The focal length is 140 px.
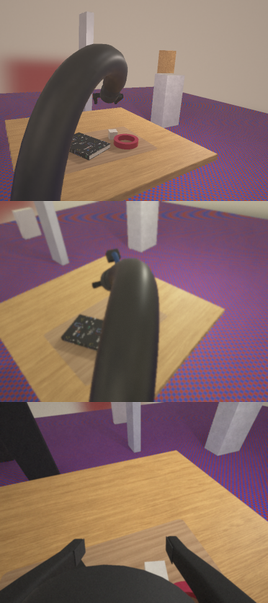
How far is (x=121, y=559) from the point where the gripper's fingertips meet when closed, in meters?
0.19

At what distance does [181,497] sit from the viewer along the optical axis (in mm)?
429

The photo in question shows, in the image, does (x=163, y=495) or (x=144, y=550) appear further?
(x=163, y=495)

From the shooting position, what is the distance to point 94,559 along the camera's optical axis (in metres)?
0.30

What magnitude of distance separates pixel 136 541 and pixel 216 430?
2.11 m

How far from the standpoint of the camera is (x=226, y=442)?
6.011 feet

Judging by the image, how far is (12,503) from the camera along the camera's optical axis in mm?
433

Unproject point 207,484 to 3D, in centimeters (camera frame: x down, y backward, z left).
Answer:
(-5.8, -46.6, -23.7)

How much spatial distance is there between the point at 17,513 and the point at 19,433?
1.32m

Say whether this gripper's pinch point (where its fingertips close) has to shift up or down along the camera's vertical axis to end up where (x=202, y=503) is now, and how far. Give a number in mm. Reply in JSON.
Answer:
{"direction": "up", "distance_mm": 36}

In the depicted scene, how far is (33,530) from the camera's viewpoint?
360 mm

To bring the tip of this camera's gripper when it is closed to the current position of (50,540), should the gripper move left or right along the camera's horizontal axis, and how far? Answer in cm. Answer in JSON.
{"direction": "left", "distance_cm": 18.8}

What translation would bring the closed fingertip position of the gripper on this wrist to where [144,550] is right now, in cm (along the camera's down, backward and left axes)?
(6.7, -18.0, -3.1)

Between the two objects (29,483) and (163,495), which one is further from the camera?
(29,483)

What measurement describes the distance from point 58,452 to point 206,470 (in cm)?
208.5

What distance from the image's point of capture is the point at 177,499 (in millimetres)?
422

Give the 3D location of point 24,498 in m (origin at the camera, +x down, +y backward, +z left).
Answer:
(-0.012, -0.447, 0.339)

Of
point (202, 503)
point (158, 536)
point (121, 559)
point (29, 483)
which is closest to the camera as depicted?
point (121, 559)

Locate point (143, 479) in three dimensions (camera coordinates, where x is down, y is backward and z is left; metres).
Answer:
(-0.082, -0.500, -0.031)

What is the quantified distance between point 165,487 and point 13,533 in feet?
1.42

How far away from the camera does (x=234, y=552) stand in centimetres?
30.4

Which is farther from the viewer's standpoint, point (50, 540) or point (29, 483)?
point (29, 483)

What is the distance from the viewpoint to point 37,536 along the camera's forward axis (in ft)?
1.14

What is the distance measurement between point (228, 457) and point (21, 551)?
2.29 meters

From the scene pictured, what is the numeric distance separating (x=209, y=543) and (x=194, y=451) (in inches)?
80.51

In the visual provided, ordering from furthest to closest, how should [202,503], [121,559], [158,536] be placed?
[202,503], [158,536], [121,559]

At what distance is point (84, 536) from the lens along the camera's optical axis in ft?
1.13
